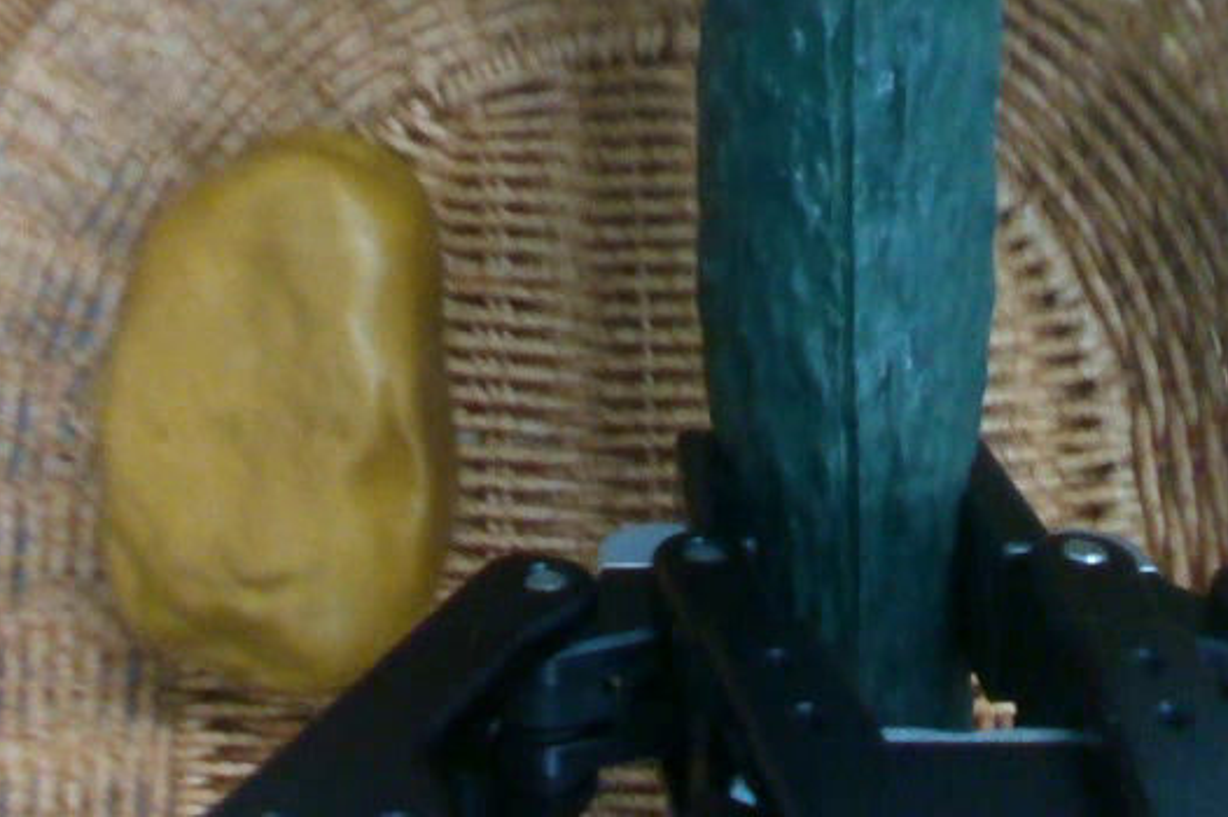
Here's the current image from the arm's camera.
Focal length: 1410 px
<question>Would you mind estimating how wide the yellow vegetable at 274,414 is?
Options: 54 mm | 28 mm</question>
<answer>54 mm</answer>
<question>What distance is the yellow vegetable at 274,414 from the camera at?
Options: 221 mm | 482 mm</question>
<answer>221 mm</answer>
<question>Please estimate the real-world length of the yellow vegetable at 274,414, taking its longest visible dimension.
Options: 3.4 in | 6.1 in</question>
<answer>3.4 in</answer>
